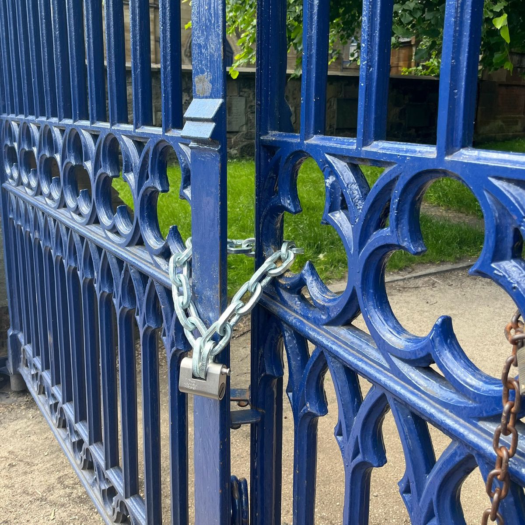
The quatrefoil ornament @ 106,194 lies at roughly 1.97 m from the camera.
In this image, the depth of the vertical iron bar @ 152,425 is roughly 1.89 m.
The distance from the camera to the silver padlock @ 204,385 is 1.48 m.
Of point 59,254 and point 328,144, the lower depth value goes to point 328,144.
